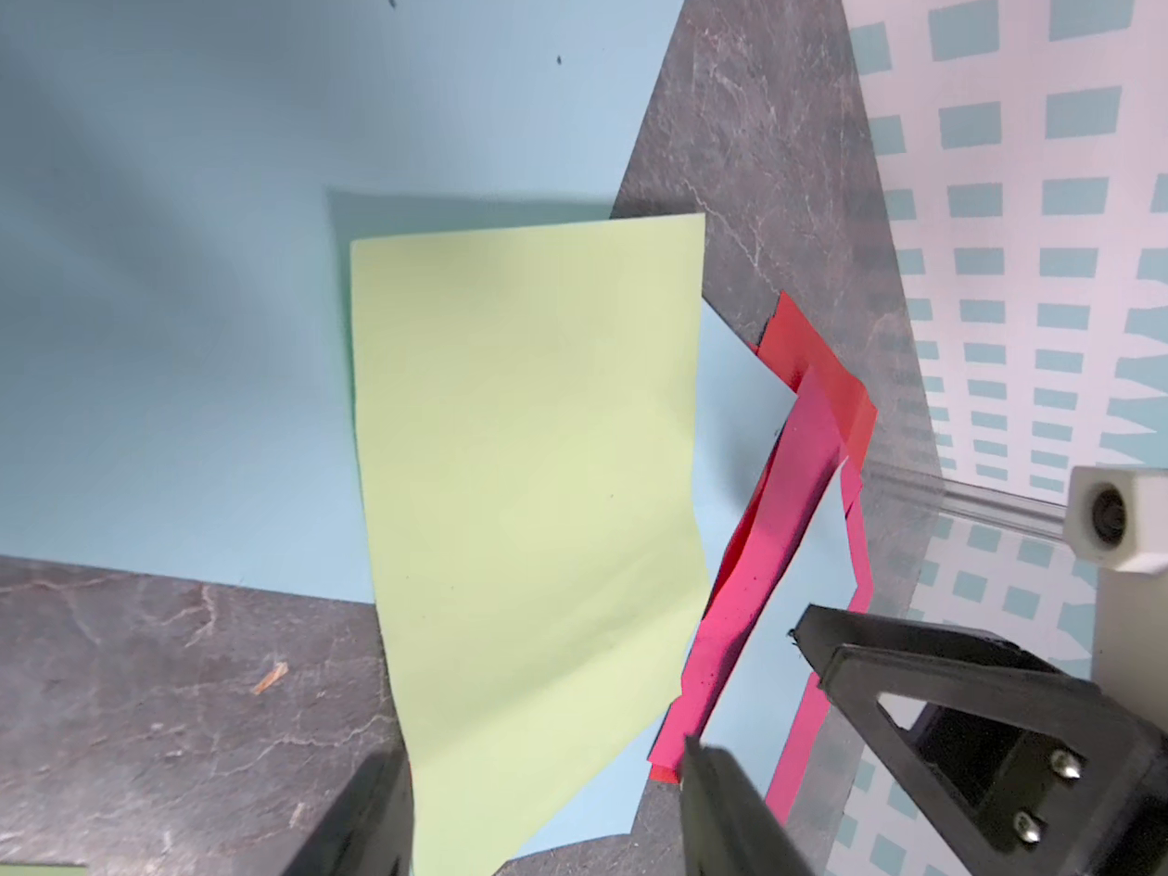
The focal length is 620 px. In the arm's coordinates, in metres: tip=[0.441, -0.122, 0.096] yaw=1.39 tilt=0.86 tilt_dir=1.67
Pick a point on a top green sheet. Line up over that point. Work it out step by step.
Top green sheet: at (525, 335)
Going straight down, the gripper lands at: (291, 611)
Offset right in the picture ≈ 0.075 m
Offset up in the picture ≈ 0.055 m
Picture right, in the arm's axes = (cos(yaw), sin(yaw)) = (cos(1.39), sin(1.39)) = (0.180, 0.984)
Picture up, in the arm's axes = (-sin(yaw), cos(yaw)) = (-0.984, 0.180)
Move = offset right × picture right + offset up × picture up = 0.075 × (0.180, 0.984) + 0.055 × (-0.984, 0.180) = (-0.041, 0.084) m
Goal = tip + move = (0.441, -0.122) + (-0.041, 0.084) = (0.400, -0.038) m
Distance to move = √((-0.041)² + 0.084²) = 0.093 m
Lined up before the move (within 0.02 m)? 0.093 ≥ 0.02, so no
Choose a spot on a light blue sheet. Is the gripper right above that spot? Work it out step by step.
Light blue sheet: at (204, 88)
Going straight down, the gripper lands at: (291, 611)
Offset right in the picture ≈ -0.007 m
Offset up in the picture ≈ 0.103 m
Picture right, in the arm's axes = (cos(yaw), sin(yaw)) = (cos(1.39), sin(1.39)) = (0.180, 0.984)
Picture up, in the arm's axes = (-sin(yaw), cos(yaw)) = (-0.984, 0.180)
Move = offset right × picture right + offset up × picture up = -0.007 × (0.180, 0.984) + 0.103 × (-0.984, 0.180) = (-0.103, 0.012) m
Goal = tip + move = (0.441, -0.122) + (-0.103, 0.012) = (0.338, -0.110) m
Distance to move = √((-0.103)² + 0.012²) = 0.104 m
Lined up (within 0.02 m)? 0.104 ≥ 0.02, so no
